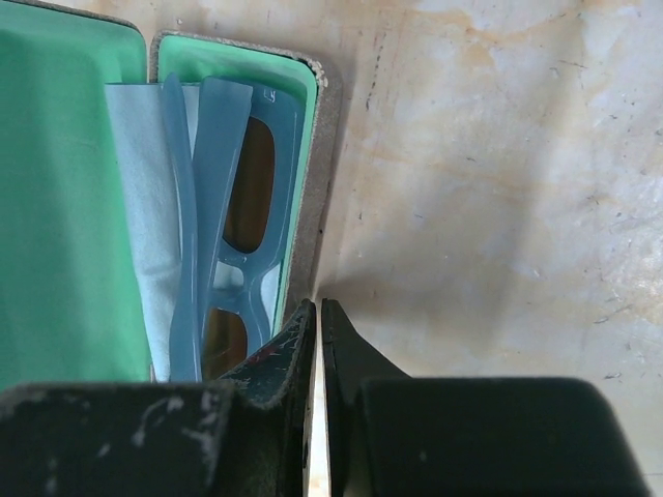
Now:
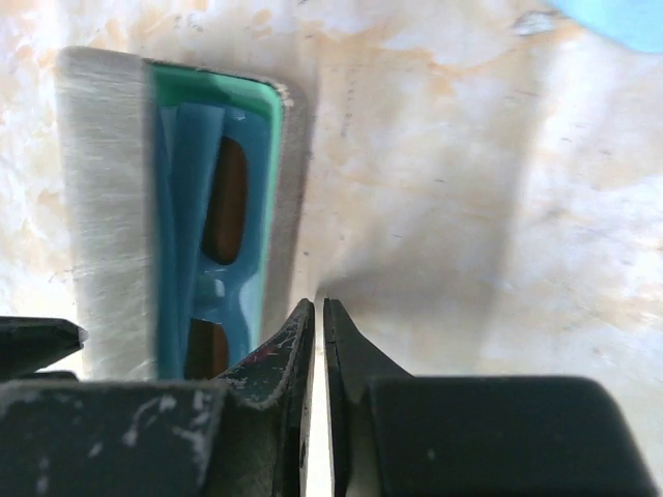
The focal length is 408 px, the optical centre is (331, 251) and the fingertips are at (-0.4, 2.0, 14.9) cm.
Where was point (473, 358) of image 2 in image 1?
[494, 348]
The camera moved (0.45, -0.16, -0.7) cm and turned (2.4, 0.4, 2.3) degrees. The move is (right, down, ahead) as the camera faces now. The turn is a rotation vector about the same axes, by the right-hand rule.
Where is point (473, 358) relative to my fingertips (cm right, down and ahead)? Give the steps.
Same point in image 1: (494, 348)
Lens distortion: small
Corrected for the turn = (494, 348) rotated by (-2.4, -0.4, -2.3) degrees = (497, 359)
Disparity in x = 497 - 473 = 24 px
Pixels from centre = 497 - 331 = 166 px
Depth = (focal length · move right - pixels from centre · move ahead) / disparity = (408 · 0.45 - 166 · (-0.7)) / 24 = (183.6 - (-116.2)) / 24 = 299.8 / 24 = 12.5 cm
Right of the camera = (x - centre x) · depth / focal length = (473 - 331) · 12.5 / 408 = 4.4 cm
Down from the camera = (y - centre y) · depth / focal length = (358 - 251) · 12.5 / 408 = 3.3 cm
Offset = (right, down, depth) - fingertips = (4.4, 3.3, 12.5) - (-0.4, 2.0, 14.9) = (4.8, 1.3, -2.4) cm
If I closed now, would that point be between the fingertips? maybe
